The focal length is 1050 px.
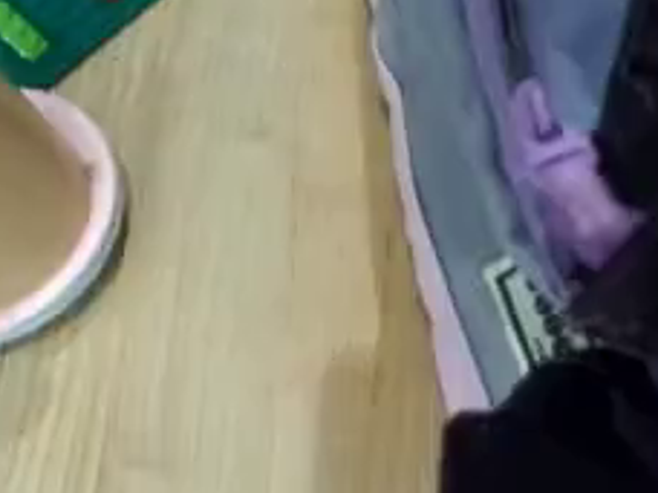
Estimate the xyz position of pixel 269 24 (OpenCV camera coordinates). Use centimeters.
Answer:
(-1.8, -6.9, 33.2)

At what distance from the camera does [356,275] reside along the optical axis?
0.29 metres

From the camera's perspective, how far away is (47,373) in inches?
11.52

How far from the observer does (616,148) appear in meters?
0.16

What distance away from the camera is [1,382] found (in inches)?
11.60

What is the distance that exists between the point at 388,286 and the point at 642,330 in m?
0.15

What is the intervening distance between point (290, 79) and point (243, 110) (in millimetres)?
17

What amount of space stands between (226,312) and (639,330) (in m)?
0.17

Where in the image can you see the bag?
[471, 50]

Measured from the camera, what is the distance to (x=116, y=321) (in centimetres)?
29.6

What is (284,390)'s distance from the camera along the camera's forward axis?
10.88 inches

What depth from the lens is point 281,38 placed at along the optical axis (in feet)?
1.08

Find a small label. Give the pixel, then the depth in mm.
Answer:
(518, 309), 203 mm

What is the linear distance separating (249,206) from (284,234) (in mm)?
15

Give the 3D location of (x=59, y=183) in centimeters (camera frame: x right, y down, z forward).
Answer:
(-7.0, -1.6, 28.3)

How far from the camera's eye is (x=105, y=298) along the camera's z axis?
300 millimetres
